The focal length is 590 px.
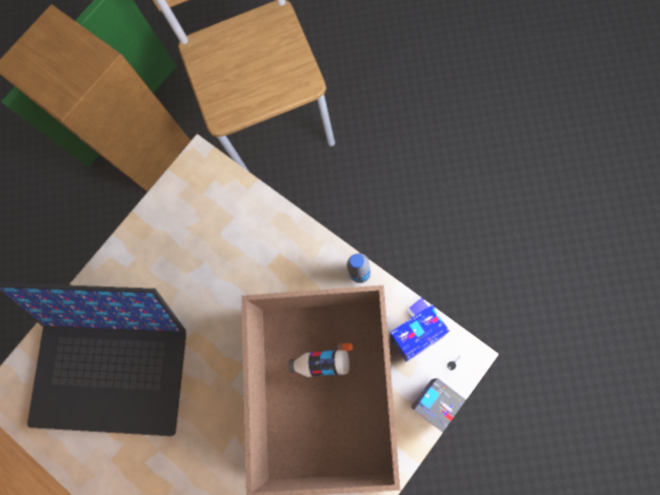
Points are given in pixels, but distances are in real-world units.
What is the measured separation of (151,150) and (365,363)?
1.43m

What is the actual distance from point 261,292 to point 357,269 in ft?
0.88

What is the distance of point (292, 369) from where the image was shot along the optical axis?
4.277 ft

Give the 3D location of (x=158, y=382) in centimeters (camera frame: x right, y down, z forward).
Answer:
(-39.9, 31.5, 137.7)

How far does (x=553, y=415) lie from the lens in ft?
7.10

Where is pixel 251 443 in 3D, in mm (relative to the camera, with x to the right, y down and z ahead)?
(-157, 392, 1178)

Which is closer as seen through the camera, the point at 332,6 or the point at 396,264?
the point at 396,264

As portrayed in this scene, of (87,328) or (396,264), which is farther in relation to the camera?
(396,264)

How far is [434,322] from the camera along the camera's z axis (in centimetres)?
118.4

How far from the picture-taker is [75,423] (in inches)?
54.09

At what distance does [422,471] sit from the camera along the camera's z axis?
7.099ft

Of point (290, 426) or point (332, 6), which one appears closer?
point (290, 426)

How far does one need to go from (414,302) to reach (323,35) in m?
1.66

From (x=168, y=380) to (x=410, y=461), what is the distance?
57.9 cm

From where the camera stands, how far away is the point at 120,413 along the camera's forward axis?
4.492 feet

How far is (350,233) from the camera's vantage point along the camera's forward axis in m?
2.40

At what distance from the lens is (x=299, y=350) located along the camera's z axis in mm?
1371

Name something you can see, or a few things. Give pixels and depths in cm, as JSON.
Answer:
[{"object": "bottle", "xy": [359, 268], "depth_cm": 127.4}, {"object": "box", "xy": [438, 403], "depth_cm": 113.3}, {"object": "laptop", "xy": [103, 358], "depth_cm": 140.2}]
